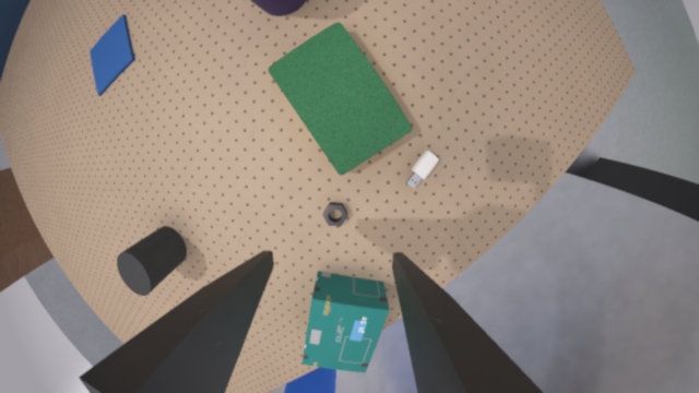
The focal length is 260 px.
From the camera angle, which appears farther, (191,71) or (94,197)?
(94,197)

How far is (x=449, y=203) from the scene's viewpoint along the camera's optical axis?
0.781 feet

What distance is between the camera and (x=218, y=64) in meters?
0.20

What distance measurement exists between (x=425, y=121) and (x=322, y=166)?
99 millimetres

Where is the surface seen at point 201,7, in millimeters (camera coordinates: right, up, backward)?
(-148, 189, -187)

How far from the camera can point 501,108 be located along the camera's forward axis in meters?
0.21

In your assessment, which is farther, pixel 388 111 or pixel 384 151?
pixel 384 151

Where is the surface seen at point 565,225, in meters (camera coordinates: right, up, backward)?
(0.512, -0.069, -0.480)

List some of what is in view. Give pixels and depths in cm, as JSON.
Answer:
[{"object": "plug", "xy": [422, 168], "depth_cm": 21.7}, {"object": "tile", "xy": [111, 55], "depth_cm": 18.8}, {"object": "nut", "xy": [332, 219], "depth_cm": 23.7}, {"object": "cylinder", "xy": [151, 260], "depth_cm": 19.3}, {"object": "box", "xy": [344, 322], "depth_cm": 21.7}, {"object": "sponge", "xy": [340, 98], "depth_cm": 19.2}]

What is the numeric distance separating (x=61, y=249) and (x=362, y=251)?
53.2 cm

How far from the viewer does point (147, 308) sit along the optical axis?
28.1cm

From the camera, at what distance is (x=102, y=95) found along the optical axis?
0.20 meters

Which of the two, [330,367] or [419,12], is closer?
[419,12]

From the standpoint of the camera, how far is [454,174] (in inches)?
9.09

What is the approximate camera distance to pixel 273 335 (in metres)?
0.28

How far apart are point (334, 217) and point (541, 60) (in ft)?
0.89

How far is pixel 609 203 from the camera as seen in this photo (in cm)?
39.3

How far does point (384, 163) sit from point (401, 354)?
0.57 metres
